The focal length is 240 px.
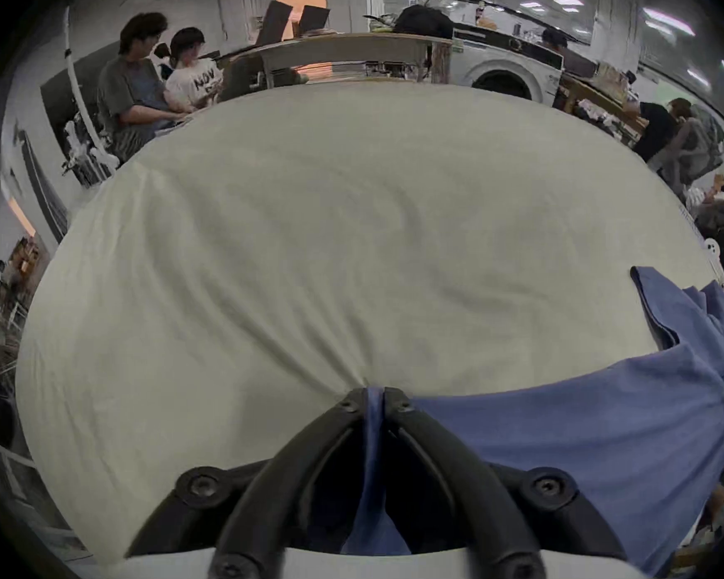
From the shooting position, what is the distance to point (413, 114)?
0.246 meters

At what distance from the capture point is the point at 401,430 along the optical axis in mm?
73

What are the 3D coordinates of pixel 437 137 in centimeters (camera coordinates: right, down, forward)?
(7.8, -16.2, 20.8)

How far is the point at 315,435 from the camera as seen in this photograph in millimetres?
70

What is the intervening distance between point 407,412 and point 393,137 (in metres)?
0.262

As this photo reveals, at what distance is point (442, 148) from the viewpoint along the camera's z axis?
0.645ft

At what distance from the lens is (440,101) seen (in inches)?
9.82

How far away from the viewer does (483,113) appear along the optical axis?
8.22 inches

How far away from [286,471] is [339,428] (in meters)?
0.027

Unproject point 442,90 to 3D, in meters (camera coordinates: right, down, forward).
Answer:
(0.121, -0.313, 0.269)

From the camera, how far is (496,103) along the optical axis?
0.693ft

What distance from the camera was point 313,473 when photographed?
2.11 inches

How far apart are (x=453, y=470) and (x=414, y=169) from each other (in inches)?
8.49

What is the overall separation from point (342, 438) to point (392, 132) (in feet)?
0.944

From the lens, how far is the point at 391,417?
8.0 cm

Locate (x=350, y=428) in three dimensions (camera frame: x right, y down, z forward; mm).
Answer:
(-5, 50, 76)
